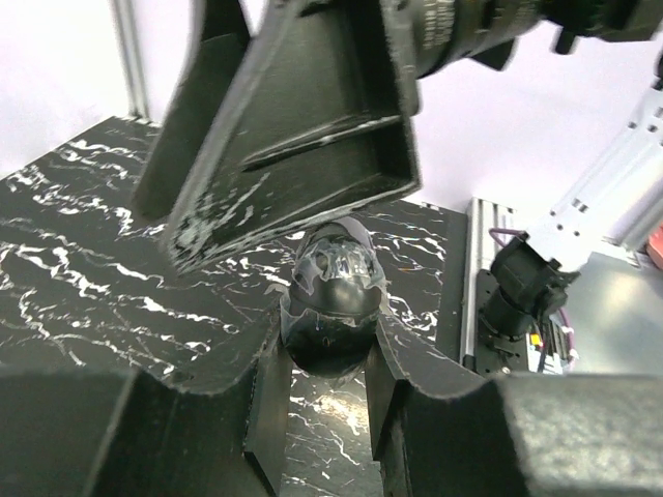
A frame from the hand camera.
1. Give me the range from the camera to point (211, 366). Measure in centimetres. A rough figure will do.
8 centimetres
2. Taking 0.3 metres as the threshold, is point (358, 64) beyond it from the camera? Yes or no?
no
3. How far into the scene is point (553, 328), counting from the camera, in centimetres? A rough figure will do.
57 centimetres
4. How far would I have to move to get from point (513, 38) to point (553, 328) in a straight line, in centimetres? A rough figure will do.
49 centimetres
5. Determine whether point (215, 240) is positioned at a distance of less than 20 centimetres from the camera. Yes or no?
yes
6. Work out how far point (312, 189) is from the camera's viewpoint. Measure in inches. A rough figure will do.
5 inches
